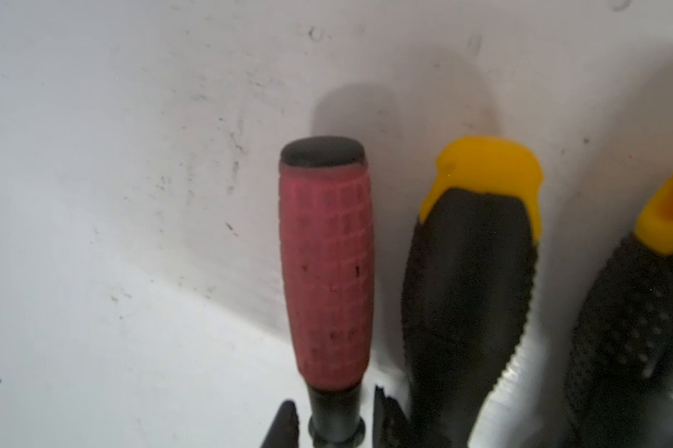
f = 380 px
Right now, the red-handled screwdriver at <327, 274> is 4 cm from the gripper tips.
